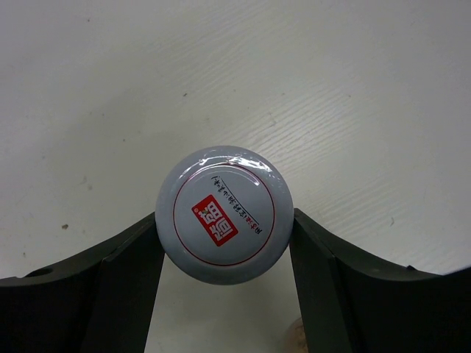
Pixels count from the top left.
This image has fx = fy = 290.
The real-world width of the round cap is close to 5.9 centimetres.
